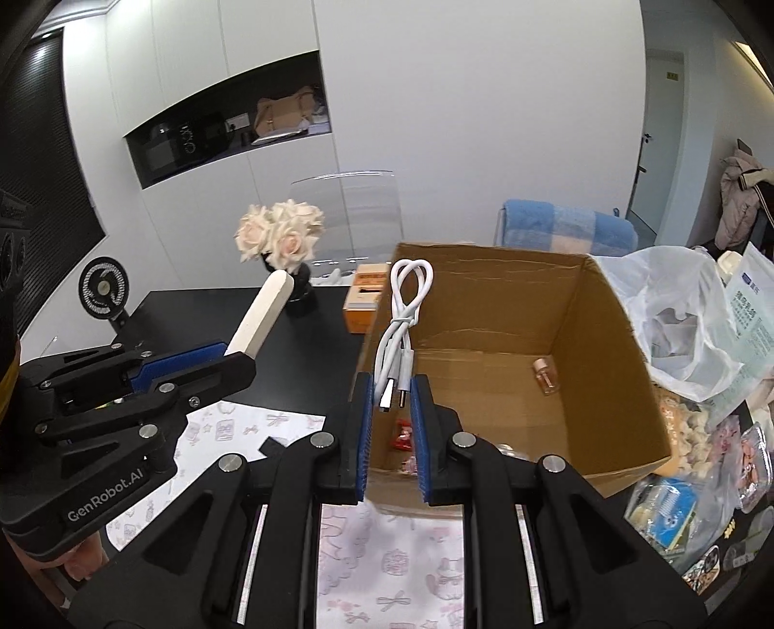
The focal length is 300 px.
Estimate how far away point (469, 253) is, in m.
0.37
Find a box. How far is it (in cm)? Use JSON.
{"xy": [361, 302], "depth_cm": 52.9}
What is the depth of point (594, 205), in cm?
112.3
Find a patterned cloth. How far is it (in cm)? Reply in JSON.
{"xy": [538, 226], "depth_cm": 67.4}
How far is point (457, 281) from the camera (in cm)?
40.5
